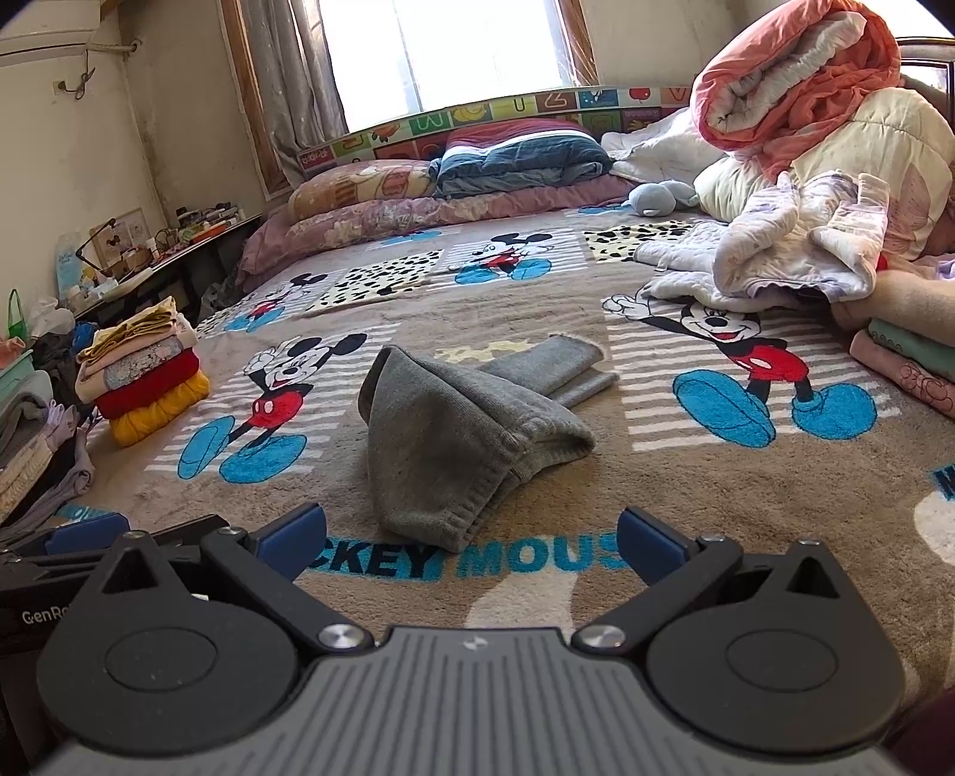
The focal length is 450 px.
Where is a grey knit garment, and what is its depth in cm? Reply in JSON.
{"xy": [455, 437], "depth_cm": 32.7}
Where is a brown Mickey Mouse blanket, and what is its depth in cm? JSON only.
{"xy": [744, 427], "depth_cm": 33.9}
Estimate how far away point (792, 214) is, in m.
0.447
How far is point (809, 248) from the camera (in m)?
0.441
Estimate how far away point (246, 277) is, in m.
1.562
